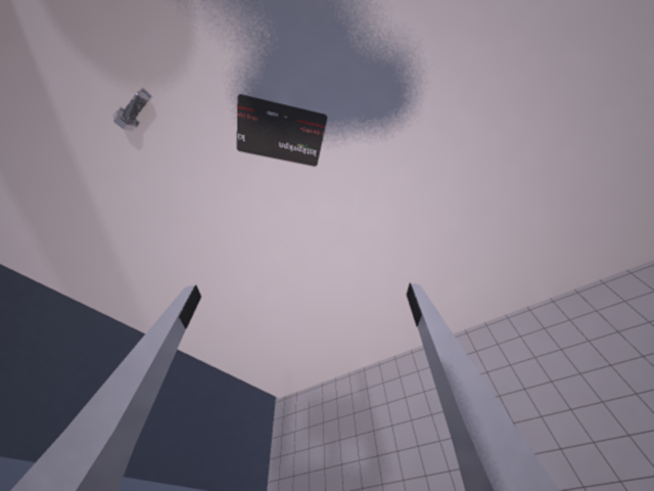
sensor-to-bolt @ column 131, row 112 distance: 24.1 centimetres
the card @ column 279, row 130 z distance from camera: 26.8 centimetres
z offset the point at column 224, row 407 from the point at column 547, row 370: 177.6 centimetres
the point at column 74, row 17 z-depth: 20.9 centimetres
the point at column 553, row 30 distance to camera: 22.8 centimetres
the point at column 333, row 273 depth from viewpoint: 39.8 centimetres
